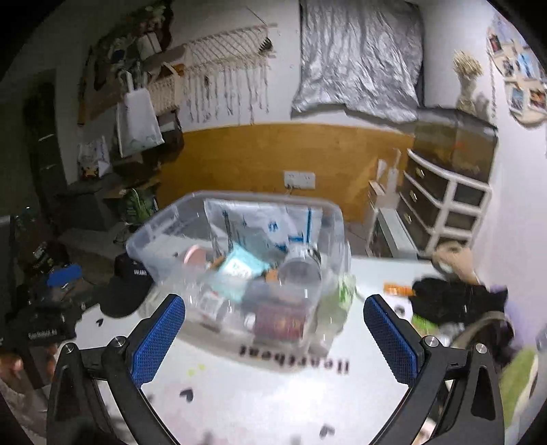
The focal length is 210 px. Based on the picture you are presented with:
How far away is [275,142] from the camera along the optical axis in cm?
105.0

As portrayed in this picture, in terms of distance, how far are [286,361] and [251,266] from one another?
23.9 centimetres

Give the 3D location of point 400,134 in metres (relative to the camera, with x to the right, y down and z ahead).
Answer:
(0.640, -0.518, 0.855)

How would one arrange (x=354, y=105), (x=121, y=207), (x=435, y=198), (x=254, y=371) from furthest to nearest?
(x=121, y=207) → (x=354, y=105) → (x=435, y=198) → (x=254, y=371)

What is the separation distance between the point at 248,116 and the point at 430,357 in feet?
3.92

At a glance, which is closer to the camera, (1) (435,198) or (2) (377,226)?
(1) (435,198)

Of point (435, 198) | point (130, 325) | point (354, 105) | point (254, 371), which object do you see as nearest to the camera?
point (254, 371)

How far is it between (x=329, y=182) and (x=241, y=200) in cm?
73.9

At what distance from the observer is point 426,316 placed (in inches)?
14.84

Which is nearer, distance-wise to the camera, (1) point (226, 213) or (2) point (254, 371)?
(2) point (254, 371)

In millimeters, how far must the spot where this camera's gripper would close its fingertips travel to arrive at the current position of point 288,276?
289

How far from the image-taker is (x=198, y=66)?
86.4 centimetres

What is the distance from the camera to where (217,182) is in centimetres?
124.0

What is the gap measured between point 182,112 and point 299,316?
1298 millimetres

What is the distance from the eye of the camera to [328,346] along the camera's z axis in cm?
34.0

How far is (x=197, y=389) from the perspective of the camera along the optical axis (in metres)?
0.30

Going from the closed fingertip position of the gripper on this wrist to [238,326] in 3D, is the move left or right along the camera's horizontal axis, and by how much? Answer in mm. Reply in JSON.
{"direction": "left", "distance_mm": 77}

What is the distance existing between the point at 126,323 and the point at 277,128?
3.484ft

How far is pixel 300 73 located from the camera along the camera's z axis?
0.83 metres

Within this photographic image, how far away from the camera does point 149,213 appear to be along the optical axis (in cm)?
136.6

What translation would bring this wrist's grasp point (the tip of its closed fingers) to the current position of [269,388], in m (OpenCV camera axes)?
(-0.012, 0.239, 0.179)

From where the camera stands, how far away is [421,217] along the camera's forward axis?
1.960 ft

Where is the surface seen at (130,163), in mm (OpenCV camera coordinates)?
(-1037, -516, 1181)

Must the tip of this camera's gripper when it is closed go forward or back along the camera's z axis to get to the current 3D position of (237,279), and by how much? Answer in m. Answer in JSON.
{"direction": "forward", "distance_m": 0.132}

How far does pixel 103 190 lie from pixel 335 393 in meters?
1.73

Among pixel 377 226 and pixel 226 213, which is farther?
pixel 377 226

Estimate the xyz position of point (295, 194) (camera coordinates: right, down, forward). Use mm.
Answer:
(113, -229, 1179)
